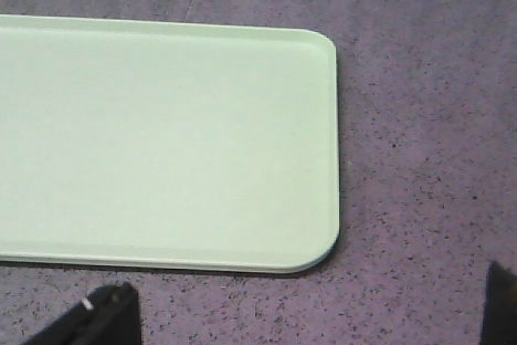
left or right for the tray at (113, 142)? The answer is left.
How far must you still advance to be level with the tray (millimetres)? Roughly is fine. Roughly 275 mm ahead of the tips.
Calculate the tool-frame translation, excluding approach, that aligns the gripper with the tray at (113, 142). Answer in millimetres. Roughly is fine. Move 137 mm left and 47 mm down.
